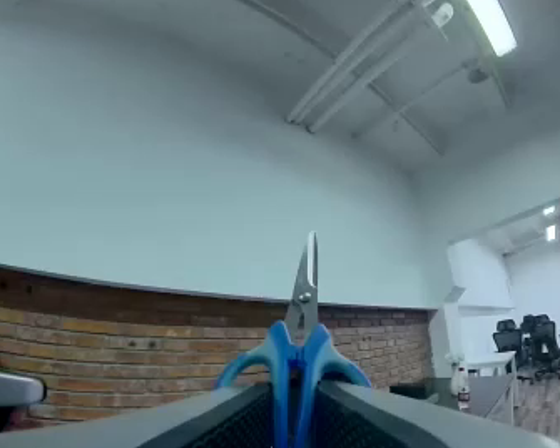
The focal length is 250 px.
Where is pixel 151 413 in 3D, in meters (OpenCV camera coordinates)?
(-0.042, 0.059, 0.062)

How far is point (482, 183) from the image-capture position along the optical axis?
7.283 ft

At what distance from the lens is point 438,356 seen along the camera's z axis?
2.047 meters

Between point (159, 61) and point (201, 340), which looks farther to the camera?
point (159, 61)

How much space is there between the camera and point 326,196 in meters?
1.788

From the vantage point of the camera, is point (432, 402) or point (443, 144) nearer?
point (432, 402)

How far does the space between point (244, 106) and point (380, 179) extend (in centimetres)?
147.9

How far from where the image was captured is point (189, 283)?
1005mm

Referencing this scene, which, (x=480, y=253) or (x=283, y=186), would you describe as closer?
(x=283, y=186)

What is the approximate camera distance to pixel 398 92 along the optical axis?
6.742ft

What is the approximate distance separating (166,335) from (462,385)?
1.545 metres

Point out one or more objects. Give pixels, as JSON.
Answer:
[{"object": "scissors", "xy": [296, 360]}]

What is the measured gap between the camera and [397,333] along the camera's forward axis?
187.8 cm

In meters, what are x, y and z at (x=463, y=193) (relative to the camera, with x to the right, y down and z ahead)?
(1.959, -0.386, 2.368)

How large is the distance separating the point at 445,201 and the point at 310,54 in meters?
2.032

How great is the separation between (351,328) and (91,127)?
1904 millimetres

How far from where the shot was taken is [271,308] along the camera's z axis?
4.349ft

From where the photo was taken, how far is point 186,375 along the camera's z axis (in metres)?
0.946
